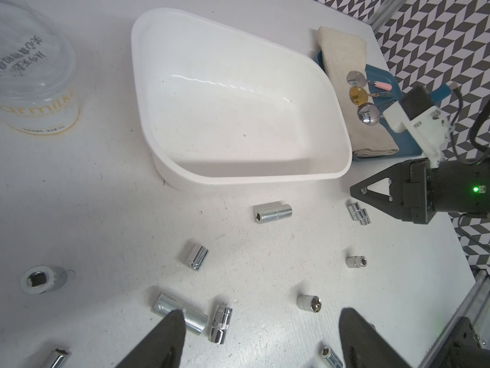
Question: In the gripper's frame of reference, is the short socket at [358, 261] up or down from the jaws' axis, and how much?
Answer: 12.2 cm down

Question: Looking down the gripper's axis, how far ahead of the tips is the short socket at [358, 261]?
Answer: 15.5 cm

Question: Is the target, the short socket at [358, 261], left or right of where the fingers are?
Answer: right

